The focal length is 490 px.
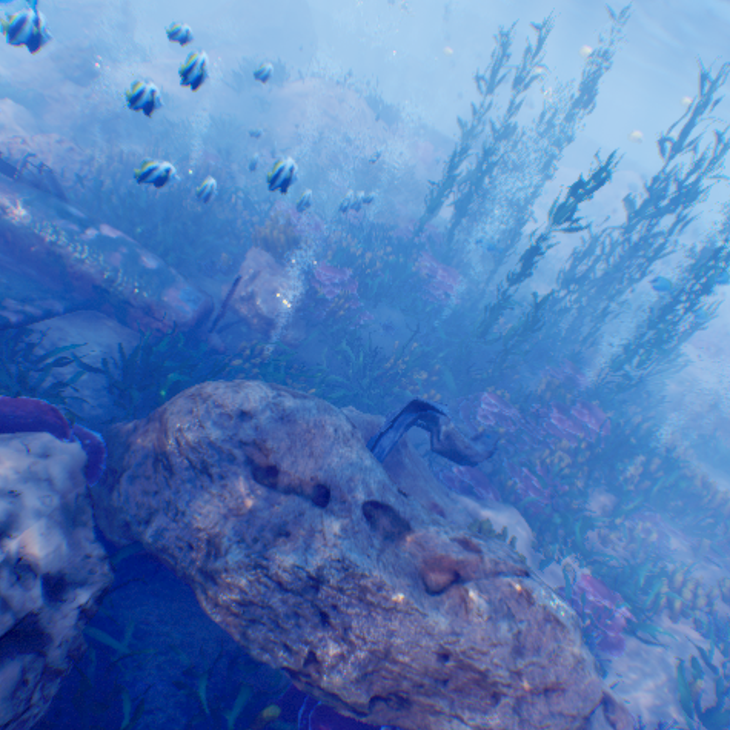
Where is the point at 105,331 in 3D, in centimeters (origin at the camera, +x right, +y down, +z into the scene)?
(-465, -60, 879)

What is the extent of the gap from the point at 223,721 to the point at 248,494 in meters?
2.44

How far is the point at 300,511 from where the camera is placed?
5.61 m

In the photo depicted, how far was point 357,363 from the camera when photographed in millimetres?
11454

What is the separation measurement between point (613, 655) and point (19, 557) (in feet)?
27.7

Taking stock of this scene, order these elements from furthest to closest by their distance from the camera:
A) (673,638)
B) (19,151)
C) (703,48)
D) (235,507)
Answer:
(703,48) → (19,151) → (673,638) → (235,507)

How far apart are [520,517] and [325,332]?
598 centimetres

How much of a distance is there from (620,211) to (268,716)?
37.0 metres

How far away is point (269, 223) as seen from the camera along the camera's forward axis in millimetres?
11319

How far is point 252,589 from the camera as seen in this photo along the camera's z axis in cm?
512

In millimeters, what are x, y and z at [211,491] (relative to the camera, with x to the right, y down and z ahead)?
(-1795, 1473, 5704)

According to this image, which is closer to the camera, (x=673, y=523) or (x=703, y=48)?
(x=673, y=523)

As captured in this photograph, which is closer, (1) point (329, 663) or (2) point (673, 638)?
(1) point (329, 663)

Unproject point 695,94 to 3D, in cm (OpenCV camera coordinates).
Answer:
(2637, -2158, 3974)

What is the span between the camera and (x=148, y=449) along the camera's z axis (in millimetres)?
6089

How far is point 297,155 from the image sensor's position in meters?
20.9

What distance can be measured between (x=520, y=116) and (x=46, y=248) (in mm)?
42647

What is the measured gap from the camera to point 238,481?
575cm

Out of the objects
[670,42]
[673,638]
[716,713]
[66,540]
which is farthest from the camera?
[670,42]

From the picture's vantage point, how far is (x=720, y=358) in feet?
81.4

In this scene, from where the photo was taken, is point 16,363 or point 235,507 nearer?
point 235,507

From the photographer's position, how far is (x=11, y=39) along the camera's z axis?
23.2 ft

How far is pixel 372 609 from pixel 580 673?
7.08ft
